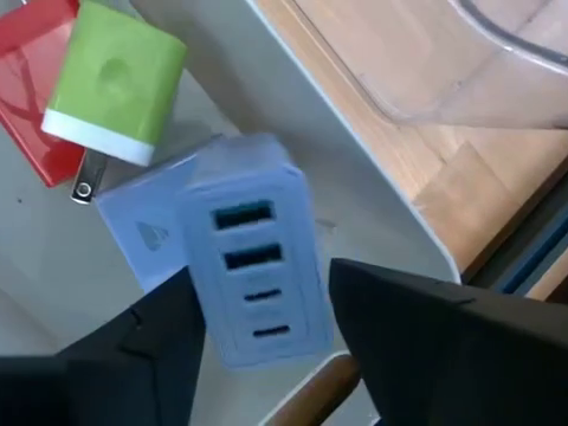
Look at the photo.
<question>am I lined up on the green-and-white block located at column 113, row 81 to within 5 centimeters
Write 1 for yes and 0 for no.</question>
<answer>0</answer>
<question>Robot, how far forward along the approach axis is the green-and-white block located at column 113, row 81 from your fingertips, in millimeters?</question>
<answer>~15 millimeters.</answer>
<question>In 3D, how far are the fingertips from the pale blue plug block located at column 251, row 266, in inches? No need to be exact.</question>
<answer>~1 inch.</answer>
